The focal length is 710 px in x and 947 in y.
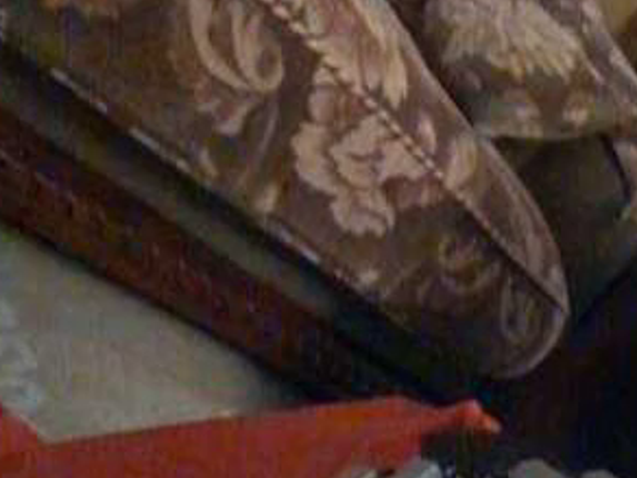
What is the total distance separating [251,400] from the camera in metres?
1.188

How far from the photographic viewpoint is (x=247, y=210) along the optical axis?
0.843 m

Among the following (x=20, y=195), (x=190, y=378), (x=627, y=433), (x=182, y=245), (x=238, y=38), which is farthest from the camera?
(x=190, y=378)

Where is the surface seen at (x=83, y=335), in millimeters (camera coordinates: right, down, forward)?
(-302, 93, 995)

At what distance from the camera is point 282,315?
109.7cm

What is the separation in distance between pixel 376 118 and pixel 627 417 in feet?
1.294

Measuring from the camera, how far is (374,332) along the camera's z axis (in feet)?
3.854

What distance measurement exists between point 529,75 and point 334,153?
585 millimetres

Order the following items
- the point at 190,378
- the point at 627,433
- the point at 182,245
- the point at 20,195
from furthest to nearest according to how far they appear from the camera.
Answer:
the point at 190,378
the point at 182,245
the point at 20,195
the point at 627,433

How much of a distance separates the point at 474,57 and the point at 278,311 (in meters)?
0.529

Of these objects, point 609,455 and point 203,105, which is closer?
point 609,455

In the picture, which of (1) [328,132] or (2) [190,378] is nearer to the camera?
(1) [328,132]

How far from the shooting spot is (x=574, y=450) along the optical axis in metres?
0.673

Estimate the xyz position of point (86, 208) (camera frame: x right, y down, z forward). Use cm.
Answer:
(-27.3, -2.9, 90.6)

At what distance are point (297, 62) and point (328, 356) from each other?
1.585 feet

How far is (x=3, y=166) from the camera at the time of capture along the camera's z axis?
0.851m

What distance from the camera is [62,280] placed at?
1017 millimetres

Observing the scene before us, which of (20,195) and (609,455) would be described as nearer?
(609,455)

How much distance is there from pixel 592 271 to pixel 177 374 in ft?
2.375

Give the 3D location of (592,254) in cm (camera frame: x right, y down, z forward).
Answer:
(50.2, 2.1, 124.3)

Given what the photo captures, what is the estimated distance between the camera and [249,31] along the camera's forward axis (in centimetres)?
75.5

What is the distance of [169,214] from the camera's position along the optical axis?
956 mm

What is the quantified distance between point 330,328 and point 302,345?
0.049 metres
